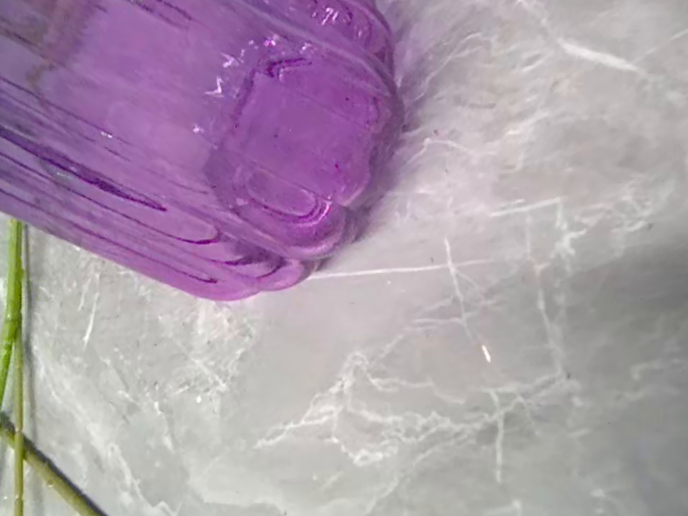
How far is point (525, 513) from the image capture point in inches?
6.65

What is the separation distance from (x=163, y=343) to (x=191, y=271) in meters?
0.07

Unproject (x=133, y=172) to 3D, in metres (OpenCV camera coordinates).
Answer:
(-0.047, -0.018, 0.153)

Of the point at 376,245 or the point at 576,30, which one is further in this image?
the point at 376,245

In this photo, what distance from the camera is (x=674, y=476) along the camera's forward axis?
153 mm

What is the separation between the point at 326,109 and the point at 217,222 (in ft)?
0.12

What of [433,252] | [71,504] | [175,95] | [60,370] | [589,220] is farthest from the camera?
[60,370]

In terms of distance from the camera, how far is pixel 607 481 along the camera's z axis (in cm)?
16.0

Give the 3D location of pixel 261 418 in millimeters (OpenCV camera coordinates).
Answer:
(-26, 46, 220)

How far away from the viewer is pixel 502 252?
18.4cm

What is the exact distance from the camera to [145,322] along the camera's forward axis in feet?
0.86

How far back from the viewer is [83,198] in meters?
0.15

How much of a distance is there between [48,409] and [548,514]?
8.16 inches

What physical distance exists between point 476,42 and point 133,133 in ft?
0.34

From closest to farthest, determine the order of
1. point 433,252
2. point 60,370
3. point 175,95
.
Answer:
1. point 175,95
2. point 433,252
3. point 60,370

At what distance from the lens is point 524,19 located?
19.2cm

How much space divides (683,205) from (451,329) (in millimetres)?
62

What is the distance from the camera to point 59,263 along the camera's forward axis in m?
0.30

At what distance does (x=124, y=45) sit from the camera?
0.14 meters

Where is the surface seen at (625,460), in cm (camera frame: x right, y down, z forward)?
(6.1, 4.1, 15.9)

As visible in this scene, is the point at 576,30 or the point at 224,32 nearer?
the point at 224,32

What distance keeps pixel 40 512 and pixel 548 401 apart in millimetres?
208

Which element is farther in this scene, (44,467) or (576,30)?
(44,467)
